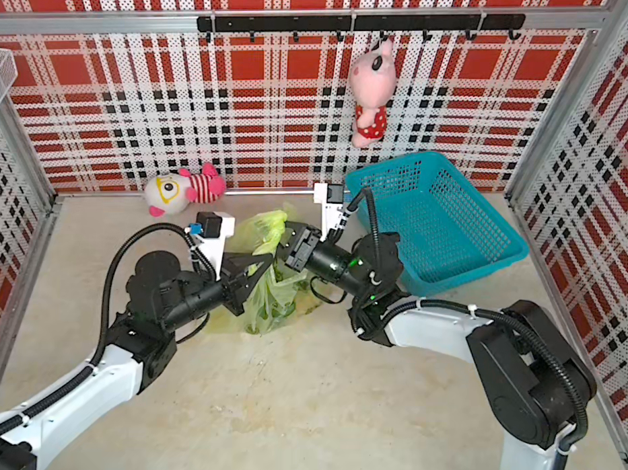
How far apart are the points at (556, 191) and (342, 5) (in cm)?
64.4
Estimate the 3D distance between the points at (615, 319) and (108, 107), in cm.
111.2
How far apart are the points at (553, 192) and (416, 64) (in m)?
0.443
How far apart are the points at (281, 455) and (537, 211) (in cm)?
84.6
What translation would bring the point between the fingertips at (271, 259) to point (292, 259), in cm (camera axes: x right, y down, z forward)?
3.1, 0.0, -1.8
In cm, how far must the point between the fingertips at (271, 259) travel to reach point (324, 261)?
8.2
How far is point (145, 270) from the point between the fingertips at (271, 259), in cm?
21.7
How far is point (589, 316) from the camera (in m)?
1.009
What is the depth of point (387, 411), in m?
0.892
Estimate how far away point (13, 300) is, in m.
1.110
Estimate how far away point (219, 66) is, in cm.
101.2
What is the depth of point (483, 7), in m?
0.907
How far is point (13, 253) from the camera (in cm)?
112.9
